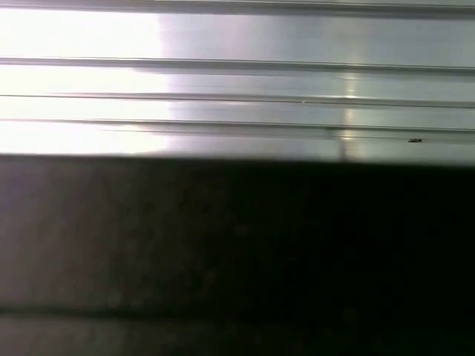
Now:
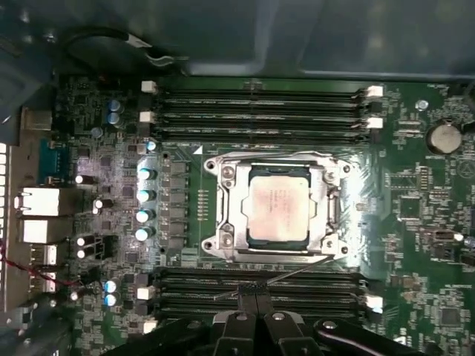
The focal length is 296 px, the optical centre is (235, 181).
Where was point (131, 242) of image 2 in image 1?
out of view
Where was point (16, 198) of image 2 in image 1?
out of view
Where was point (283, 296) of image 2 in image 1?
out of view
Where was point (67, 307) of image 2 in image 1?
out of view
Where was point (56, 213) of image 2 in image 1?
out of view
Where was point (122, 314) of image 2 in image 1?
out of view
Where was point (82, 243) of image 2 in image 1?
out of view
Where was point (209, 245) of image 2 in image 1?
out of view
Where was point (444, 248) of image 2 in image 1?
out of view
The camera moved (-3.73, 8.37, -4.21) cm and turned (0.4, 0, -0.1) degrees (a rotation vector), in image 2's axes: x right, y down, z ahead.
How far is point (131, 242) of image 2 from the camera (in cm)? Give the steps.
Same point in image 1: out of view, so can't triangulate
Depth by eye ~ 20.5 cm
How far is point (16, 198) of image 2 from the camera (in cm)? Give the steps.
Same point in image 1: out of view, so can't triangulate
Depth by eye ~ 17.6 cm
